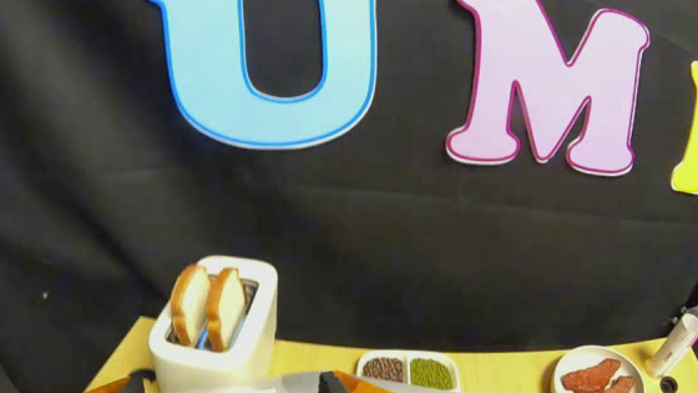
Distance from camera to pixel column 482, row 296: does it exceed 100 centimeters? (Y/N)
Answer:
N.
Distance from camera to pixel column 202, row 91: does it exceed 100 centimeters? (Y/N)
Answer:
N.
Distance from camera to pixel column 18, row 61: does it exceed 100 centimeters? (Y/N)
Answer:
N.
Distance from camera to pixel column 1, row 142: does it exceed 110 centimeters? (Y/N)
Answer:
N.
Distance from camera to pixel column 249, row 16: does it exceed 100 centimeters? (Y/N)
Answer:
N.
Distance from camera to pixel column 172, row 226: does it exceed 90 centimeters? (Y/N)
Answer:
N.
